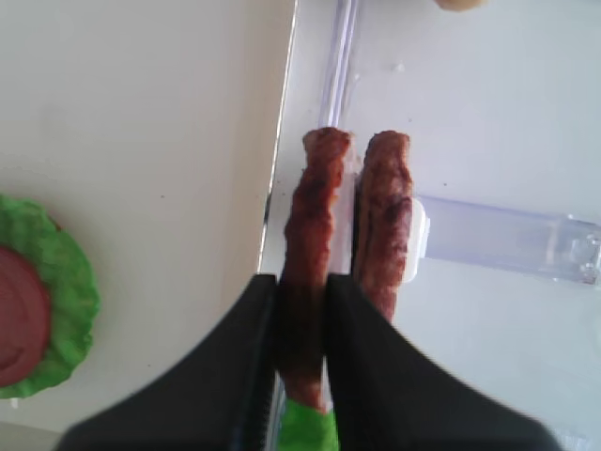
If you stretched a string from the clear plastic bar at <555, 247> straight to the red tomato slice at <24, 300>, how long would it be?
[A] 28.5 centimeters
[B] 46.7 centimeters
A
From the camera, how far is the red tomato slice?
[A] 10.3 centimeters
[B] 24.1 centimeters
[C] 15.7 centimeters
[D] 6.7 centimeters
B
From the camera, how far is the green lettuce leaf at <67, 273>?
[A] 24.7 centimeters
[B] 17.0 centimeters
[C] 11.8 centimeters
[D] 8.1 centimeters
A
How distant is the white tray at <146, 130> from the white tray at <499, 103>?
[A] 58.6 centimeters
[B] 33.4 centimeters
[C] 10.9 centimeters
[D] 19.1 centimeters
D
